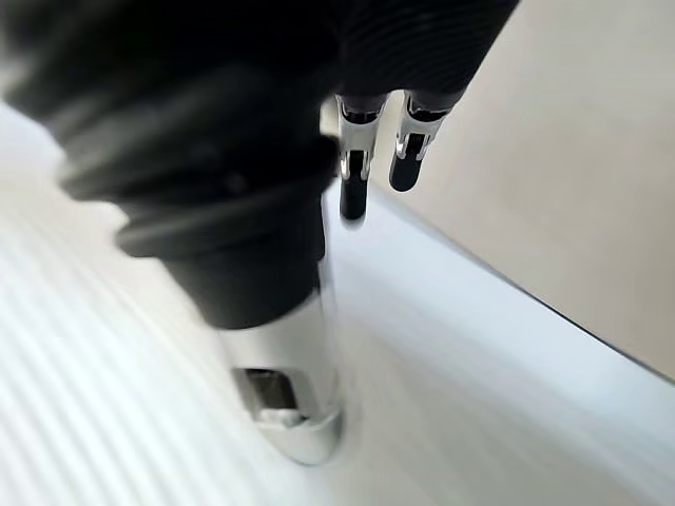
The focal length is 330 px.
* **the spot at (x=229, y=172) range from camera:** 2.4 inches.
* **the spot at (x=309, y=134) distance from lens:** 2.5 inches.
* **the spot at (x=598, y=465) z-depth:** 9.6 inches.
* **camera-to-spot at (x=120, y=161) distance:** 2.3 inches.
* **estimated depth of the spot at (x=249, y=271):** 3.0 inches.
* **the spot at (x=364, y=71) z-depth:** 2.9 inches.
